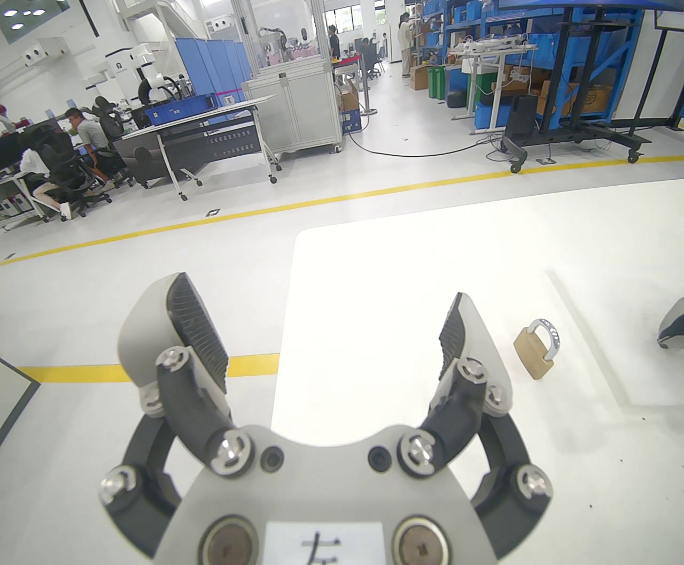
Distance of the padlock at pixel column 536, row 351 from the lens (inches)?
9.8 in

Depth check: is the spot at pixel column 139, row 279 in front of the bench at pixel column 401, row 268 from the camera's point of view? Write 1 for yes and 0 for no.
0

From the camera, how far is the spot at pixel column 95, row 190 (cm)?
362.4 cm

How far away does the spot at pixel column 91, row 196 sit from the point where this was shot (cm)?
335.7 cm

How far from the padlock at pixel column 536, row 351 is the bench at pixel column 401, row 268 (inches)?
8.1 in

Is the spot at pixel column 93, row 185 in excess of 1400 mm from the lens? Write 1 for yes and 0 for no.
1

